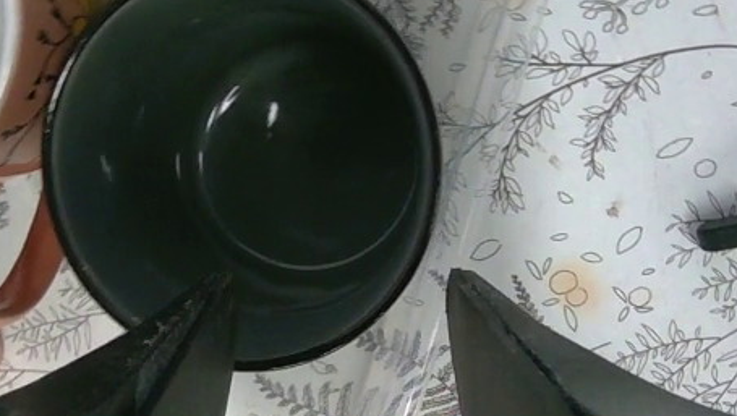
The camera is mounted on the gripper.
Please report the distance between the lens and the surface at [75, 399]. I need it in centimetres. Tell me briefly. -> It's 8.0 centimetres away.
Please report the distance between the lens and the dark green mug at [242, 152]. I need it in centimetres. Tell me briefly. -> It's 22.9 centimetres away.
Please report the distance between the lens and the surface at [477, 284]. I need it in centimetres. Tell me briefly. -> It's 13.5 centimetres away.
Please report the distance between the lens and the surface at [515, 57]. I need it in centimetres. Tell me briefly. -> It's 22.6 centimetres away.
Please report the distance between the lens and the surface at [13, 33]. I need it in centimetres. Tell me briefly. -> It's 13.8 centimetres away.
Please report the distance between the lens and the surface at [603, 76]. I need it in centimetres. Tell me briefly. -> It's 22.3 centimetres away.
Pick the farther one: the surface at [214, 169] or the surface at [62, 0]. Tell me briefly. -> The surface at [214, 169], I'd say.
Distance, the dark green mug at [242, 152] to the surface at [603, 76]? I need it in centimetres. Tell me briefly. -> ~11.8 centimetres
